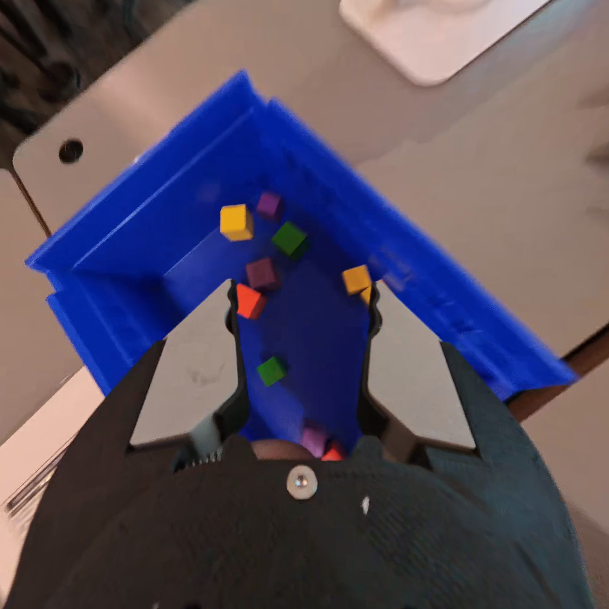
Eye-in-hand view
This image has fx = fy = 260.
| distance camera to the spot at pixel (115, 208) | 195 mm |
| the spot at pixel (483, 385)/the spot at pixel (600, 276) closer to camera | The spot at pixel (483, 385) |
| the spot at pixel (8, 108) z-depth | 1253 mm |
| distance to the spot at pixel (135, 92) minus distance to the spot at pixel (132, 257) | 86 mm |
